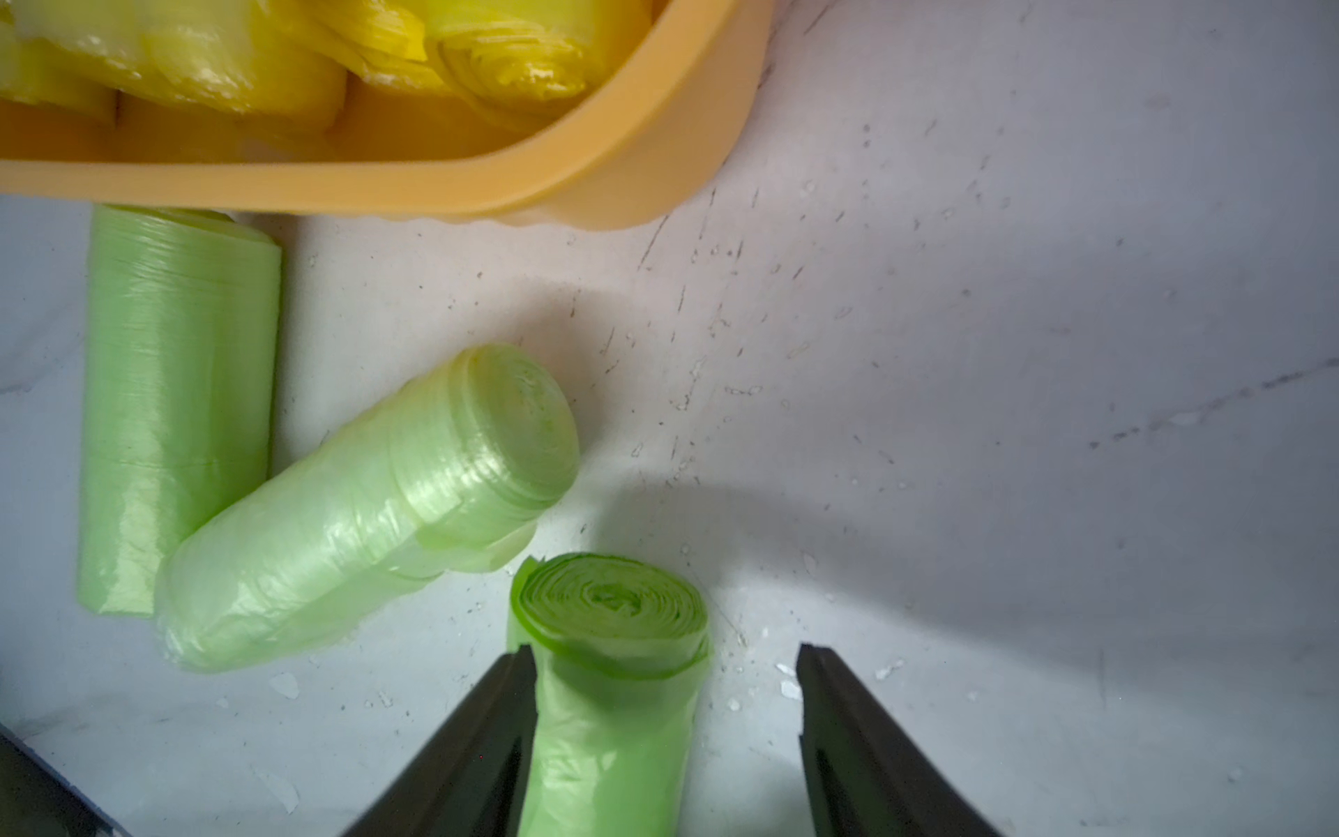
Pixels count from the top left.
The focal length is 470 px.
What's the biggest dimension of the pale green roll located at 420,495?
14.7 centimetres

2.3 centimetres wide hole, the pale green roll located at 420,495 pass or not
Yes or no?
no

